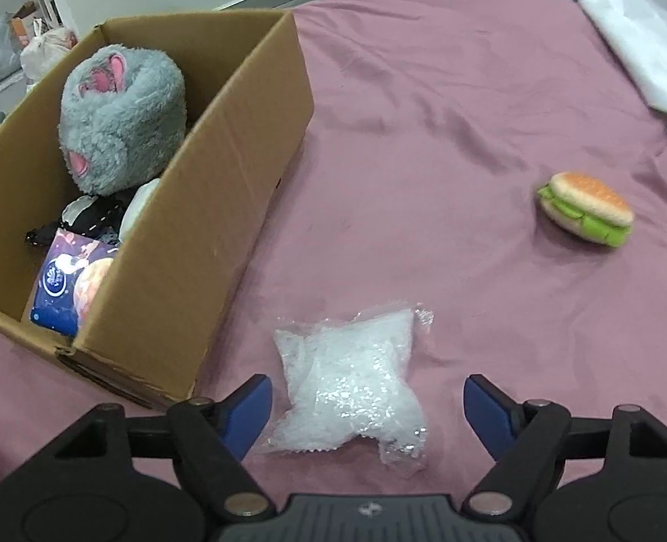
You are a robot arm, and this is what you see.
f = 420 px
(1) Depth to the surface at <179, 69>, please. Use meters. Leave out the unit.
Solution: 0.225
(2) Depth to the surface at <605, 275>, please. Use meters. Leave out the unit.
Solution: 0.200
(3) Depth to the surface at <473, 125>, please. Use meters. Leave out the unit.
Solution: 0.252
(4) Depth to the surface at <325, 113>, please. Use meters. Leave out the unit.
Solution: 0.279
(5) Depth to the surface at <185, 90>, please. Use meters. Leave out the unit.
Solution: 0.256
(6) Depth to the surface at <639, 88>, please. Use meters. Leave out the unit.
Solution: 0.291
